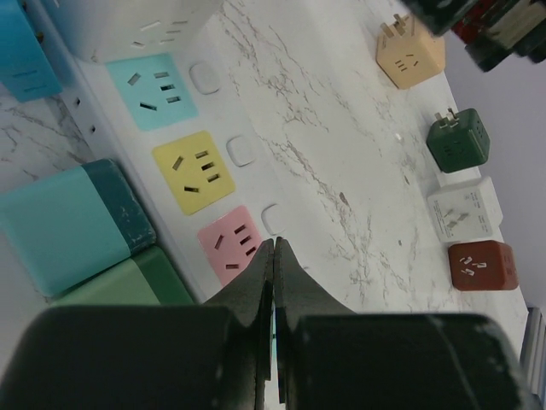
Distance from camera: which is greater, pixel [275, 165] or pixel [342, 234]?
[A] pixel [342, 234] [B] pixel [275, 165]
A
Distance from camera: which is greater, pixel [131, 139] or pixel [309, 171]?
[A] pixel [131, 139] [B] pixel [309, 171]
B
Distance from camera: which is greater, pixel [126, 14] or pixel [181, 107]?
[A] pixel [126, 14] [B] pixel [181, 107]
B
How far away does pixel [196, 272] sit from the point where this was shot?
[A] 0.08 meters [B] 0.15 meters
B
